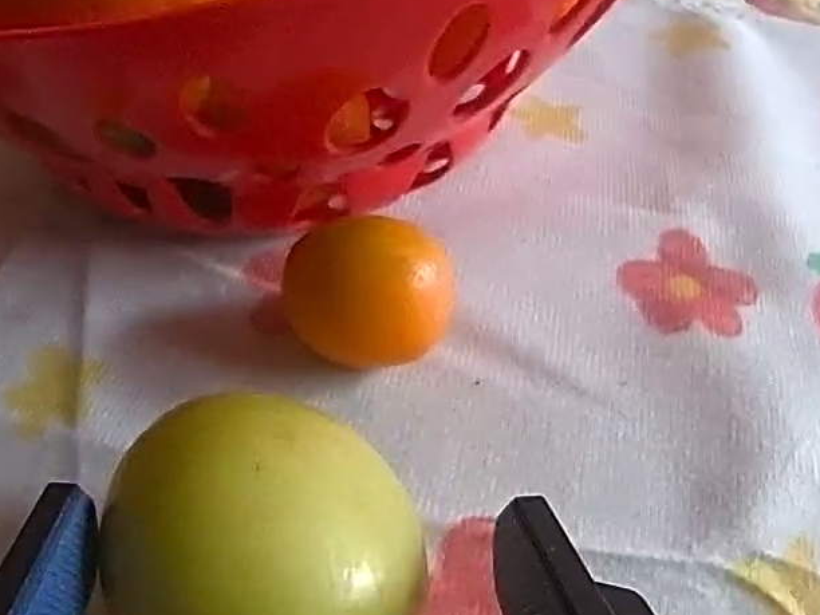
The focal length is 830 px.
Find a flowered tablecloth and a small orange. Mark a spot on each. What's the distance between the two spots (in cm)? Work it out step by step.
Flowered tablecloth: at (787, 421), depth ≈ 15.5 cm
Small orange: at (367, 290), depth ≈ 16.1 cm
Offset in the image plane ≈ 9.7 cm
Depth offset = 16.1 - 15.5 = 0.6 cm
Straight-line distance = sqrt(offset in the image plane^2 + depth offset^2) = sqrt(9.7^2 + 0.6^2) = 9.7 cm
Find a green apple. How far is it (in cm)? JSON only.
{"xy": [264, 562], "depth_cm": 10.0}
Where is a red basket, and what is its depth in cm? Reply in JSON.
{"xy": [264, 73], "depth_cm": 12.6}
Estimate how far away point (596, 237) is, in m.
0.201
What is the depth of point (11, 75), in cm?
12.6
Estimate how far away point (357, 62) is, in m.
0.128
